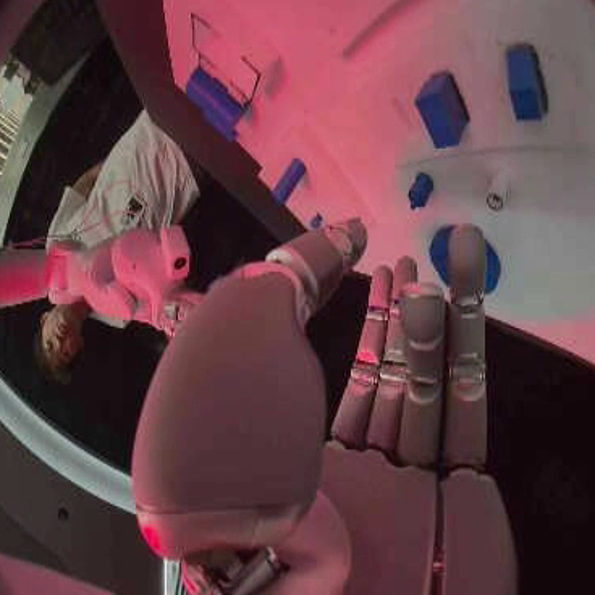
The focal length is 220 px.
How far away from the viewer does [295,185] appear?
194 millimetres

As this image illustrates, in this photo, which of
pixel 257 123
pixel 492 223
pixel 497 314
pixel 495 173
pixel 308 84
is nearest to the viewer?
pixel 495 173

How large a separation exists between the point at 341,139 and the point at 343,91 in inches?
1.43

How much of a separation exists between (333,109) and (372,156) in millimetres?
37

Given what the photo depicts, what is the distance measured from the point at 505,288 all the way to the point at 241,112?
267 millimetres

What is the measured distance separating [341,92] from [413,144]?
50 mm

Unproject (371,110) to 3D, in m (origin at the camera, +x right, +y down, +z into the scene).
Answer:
(0.041, -0.089, 0.107)

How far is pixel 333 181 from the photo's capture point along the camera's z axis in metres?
0.191

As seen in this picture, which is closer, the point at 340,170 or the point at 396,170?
the point at 396,170

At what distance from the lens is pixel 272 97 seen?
0.512 feet

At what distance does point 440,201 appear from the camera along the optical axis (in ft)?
0.410

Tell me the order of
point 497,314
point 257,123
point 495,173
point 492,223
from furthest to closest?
point 257,123 → point 497,314 → point 492,223 → point 495,173

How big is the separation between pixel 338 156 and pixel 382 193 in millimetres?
43

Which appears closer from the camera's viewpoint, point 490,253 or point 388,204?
point 490,253

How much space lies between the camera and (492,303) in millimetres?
151

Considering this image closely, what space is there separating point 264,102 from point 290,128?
0.031 metres

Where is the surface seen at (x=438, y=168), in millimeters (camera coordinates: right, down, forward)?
(83, -65, 107)

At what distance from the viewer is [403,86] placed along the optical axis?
3.17 inches

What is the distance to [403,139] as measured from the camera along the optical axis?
106mm

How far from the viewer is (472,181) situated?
9.3cm

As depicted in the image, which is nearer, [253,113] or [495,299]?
[495,299]

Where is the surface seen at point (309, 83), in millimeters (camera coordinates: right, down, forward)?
(5, -115, 121)

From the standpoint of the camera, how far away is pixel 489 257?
115mm
